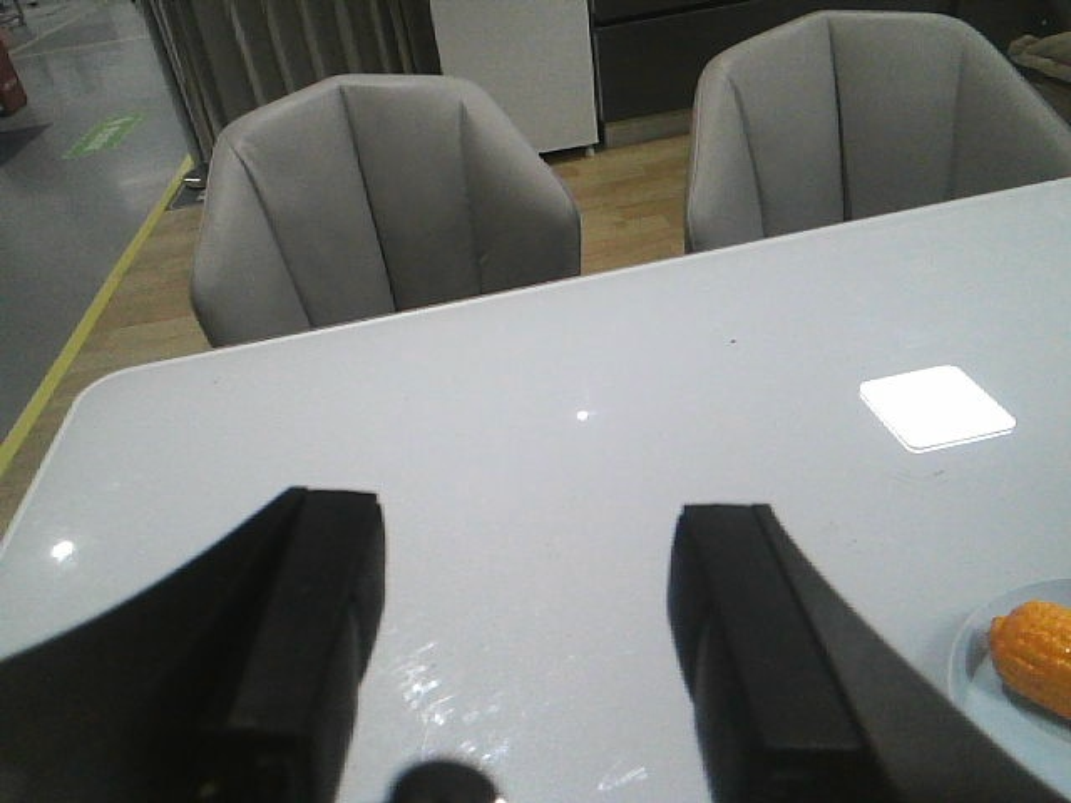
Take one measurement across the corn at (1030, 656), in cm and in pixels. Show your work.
Real size ≈ 4.7 cm
Endpoints: (1030, 601), (1030, 698)
Size in the image = 698 - 601 = 97 px
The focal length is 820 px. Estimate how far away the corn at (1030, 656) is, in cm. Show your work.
Distance = focal length × real size / size in the image = 820 × 4.7 / 97 = 39.7 cm
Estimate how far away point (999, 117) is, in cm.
101.3
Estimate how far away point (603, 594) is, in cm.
52.4
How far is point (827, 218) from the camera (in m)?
1.111
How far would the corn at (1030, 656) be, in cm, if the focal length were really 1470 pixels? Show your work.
Distance = focal length × real size / size in the image = 1470 × 4.7 / 97 = 71.2 cm
